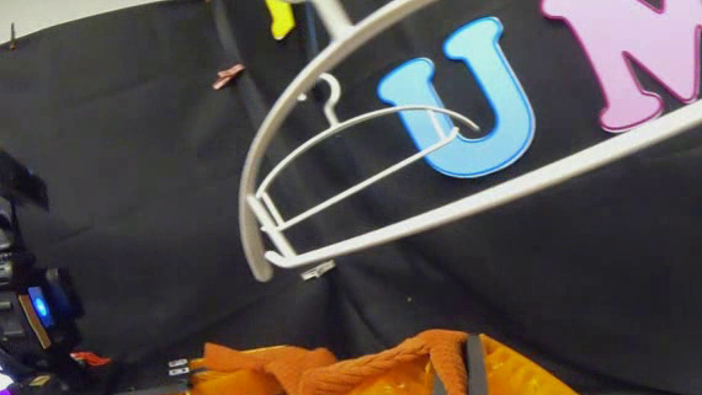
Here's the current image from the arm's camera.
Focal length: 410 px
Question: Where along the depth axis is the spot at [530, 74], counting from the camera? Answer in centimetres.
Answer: 59.0cm

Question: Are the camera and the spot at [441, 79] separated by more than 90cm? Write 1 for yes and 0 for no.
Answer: 0

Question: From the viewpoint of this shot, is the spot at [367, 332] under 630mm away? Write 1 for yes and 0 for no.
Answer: 0

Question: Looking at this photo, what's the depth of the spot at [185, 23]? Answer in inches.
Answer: 45.7in

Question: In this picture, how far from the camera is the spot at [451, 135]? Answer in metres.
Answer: 0.736m

